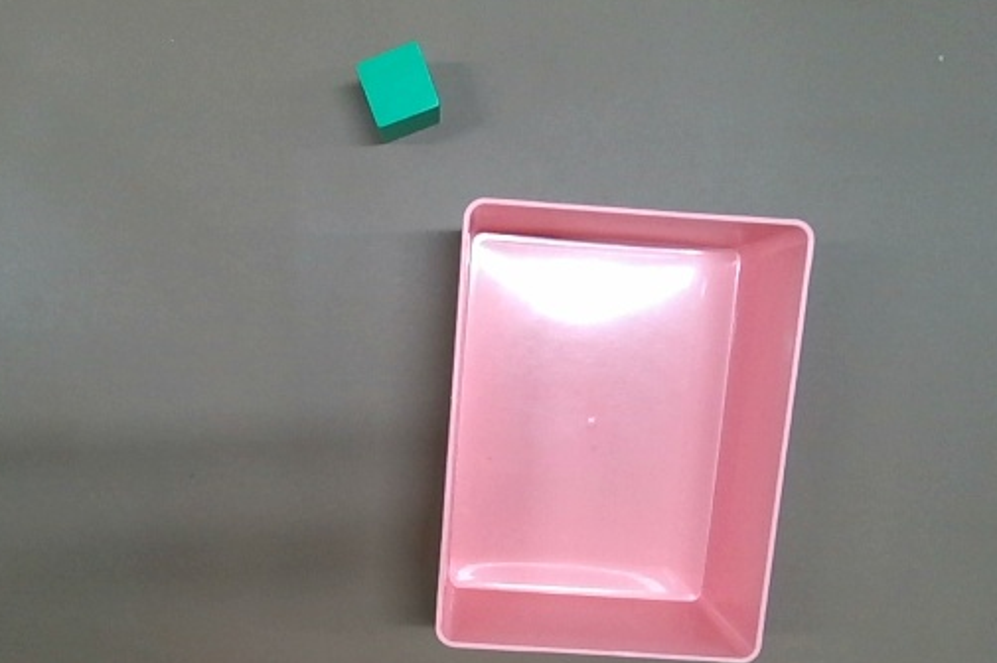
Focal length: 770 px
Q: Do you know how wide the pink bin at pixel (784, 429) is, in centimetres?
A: Approximately 26 centimetres.
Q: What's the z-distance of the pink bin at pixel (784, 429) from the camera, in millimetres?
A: The depth is 545 millimetres.
